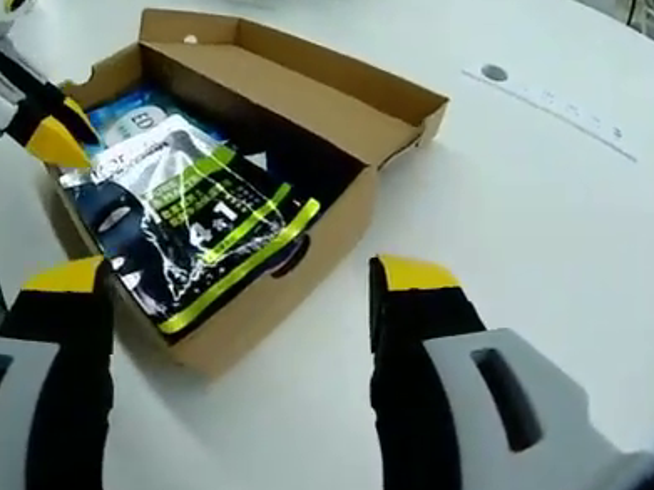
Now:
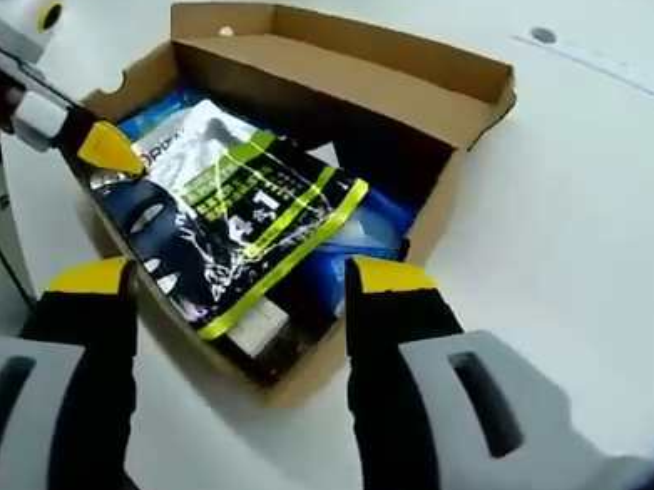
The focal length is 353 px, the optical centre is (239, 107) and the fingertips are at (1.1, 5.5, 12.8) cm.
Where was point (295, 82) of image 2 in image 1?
[239, 94]
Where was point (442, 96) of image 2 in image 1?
[377, 119]
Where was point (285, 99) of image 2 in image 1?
[232, 108]
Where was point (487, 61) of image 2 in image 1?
[424, 91]
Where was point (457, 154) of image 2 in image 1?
[368, 171]
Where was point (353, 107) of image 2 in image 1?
[284, 121]
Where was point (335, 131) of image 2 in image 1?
[271, 142]
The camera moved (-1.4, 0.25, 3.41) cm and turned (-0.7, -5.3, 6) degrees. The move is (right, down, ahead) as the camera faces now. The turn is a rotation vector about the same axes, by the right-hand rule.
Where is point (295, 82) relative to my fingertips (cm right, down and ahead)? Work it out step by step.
Same point in image 1: (239, 94)
Lens distortion: small
With the camera's turn undone = (239, 94) rotated by (0.7, 5.3, -6) degrees = (270, 88)
Parallax in x = 270 - 295 = -25 px
Pixels from centre = 270 - 239 = 31 px
Depth = (focal length × move right - pixels from centre × move ahead) / parallax = (353 × (-1.4) - 31 × 3.41) / (-25) = (-494.2 - 105.71) / (-25) = -599.91 / (-25) = 24.0 cm
Right of the camera = (x - centre x) × depth / focal length = (295 - 239) × 24.0 / 353 = 3.8 cm
Down from the camera = (y - centre y) × depth / focal length = (82 - 107) × 24.0 / 353 = -1.7 cm
Offset = (right, down, depth) - fingertips = (3.8, -1.7, 24.0) - (1.1, 5.5, 12.8) = (2.7, -7.2, 11.2) cm
Is that point where the fingertips would close? no
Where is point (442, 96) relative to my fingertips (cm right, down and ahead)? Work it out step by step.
Same point in image 1: (377, 119)
Lens distortion: too large to triangulate
Depth ≈ 26.5 cm
Right of the camera ≈ 17.3 cm
Down from the camera ≈ -0.9 cm
Offset = (right, down, depth) - fingertips = (17.3, -0.9, 26.5) - (1.1, 5.5, 12.8) = (16.2, -6.4, 13.7) cm
Is that point where the fingertips would close? no
